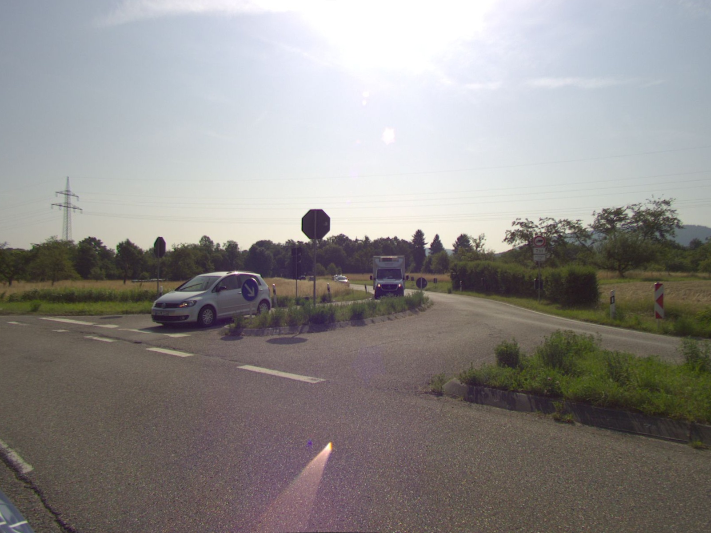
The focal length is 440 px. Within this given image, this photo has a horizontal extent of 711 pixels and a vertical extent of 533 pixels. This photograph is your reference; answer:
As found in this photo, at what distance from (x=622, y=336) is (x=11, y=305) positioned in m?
23.8

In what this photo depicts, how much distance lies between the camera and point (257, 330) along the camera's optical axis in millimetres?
10940

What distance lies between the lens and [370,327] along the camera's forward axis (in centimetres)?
1264

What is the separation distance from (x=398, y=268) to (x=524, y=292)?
8.62 metres

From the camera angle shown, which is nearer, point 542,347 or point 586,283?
point 542,347

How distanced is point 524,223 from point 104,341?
5461 cm

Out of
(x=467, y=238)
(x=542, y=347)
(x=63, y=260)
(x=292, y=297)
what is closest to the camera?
(x=542, y=347)

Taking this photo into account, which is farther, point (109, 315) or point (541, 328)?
point (109, 315)

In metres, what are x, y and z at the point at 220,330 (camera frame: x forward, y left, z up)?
(12.01, 3.72, -1.70)

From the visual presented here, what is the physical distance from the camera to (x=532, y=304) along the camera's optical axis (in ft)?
76.9

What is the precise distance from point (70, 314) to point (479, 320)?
619 inches

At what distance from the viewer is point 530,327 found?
43.3 feet

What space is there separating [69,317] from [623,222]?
234ft

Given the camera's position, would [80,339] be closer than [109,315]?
Yes

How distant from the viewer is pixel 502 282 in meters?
31.3

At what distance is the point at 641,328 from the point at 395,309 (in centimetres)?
743

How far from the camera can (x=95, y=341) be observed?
32.2 ft

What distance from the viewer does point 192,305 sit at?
12104 millimetres

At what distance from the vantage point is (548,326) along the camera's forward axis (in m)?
13.3

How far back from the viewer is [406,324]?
1346 cm

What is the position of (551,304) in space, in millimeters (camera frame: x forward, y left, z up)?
(22450, -9650, -1849)

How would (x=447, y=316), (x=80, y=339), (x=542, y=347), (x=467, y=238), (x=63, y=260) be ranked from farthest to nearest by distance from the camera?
(x=63, y=260)
(x=467, y=238)
(x=447, y=316)
(x=80, y=339)
(x=542, y=347)

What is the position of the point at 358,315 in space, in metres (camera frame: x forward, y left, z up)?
(13.39, -0.07, -1.42)
